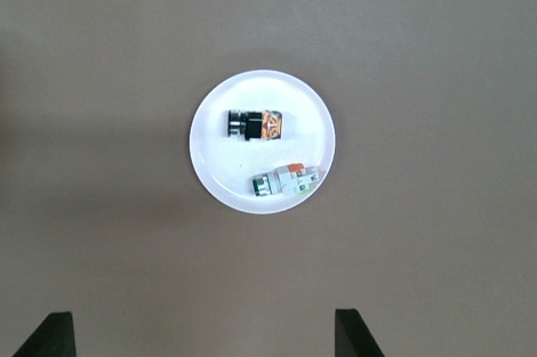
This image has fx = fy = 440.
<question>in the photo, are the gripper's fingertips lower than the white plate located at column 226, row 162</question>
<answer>yes</answer>
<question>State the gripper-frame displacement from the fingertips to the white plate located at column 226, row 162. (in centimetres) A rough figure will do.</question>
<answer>1 cm to the right, 1 cm up and 42 cm forward</answer>
